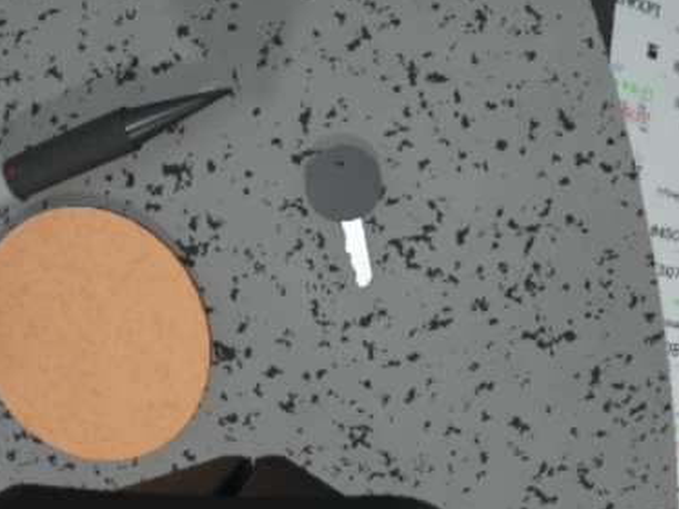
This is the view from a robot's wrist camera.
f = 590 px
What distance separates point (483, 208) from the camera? About 21.0cm from the camera.
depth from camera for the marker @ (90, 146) It's about 19.0cm away.
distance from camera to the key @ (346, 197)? 20.6cm.
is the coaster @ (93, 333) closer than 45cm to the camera yes
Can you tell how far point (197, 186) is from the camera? Roughly 20.9cm.
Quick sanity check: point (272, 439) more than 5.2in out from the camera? yes
